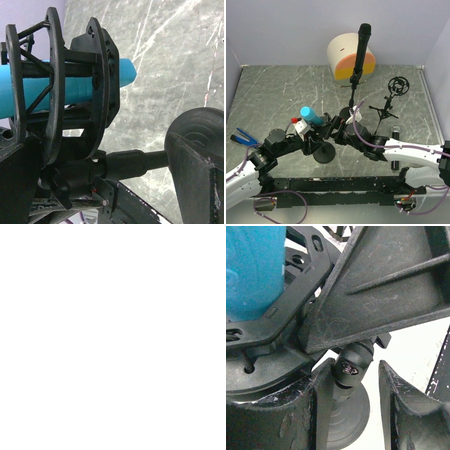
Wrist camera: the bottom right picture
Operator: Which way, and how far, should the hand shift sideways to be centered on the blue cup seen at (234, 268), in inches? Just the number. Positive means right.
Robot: -1.3
